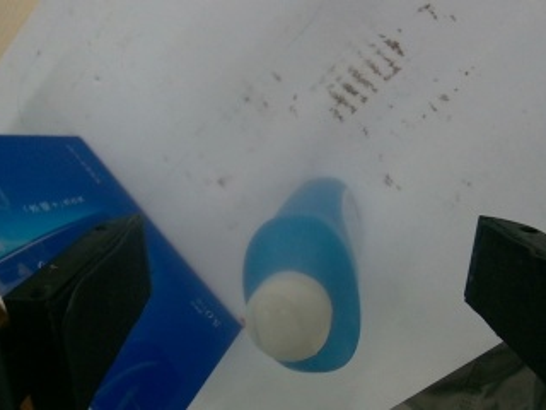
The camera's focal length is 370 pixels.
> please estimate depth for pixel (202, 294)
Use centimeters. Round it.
The depth is 34 cm.
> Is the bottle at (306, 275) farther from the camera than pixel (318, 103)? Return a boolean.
False
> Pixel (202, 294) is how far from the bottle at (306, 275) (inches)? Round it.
Approximately 8 in.
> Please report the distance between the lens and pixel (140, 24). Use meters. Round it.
Approximately 0.33 m.
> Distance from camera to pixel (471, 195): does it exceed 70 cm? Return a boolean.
False
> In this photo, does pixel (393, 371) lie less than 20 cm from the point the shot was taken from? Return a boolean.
False
